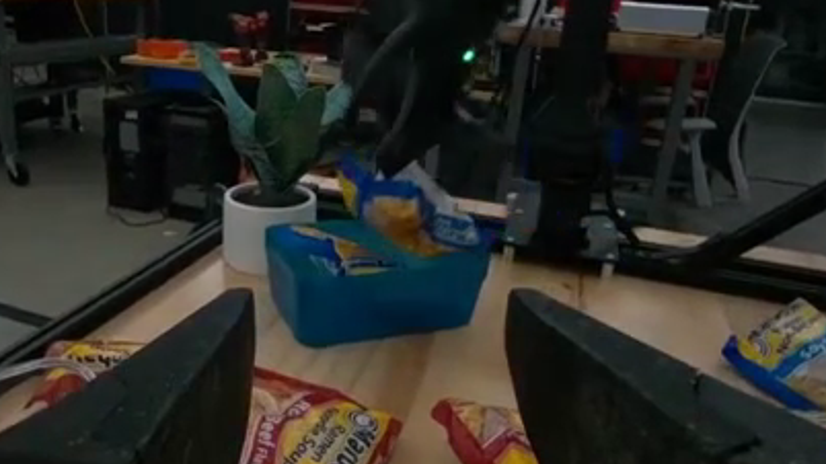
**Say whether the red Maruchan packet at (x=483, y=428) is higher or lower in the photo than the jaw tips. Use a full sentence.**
In the photo, the red Maruchan packet at (x=483, y=428) appears lower than the jaw tips.

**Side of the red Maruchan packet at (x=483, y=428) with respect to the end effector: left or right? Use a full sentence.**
The red Maruchan packet at (x=483, y=428) lies to the gripper's right.

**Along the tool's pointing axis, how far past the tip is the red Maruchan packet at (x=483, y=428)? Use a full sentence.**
Looking down the gripper's axis, the fingertips are behind the red Maruchan packet at (x=483, y=428) by 23.7 cm.

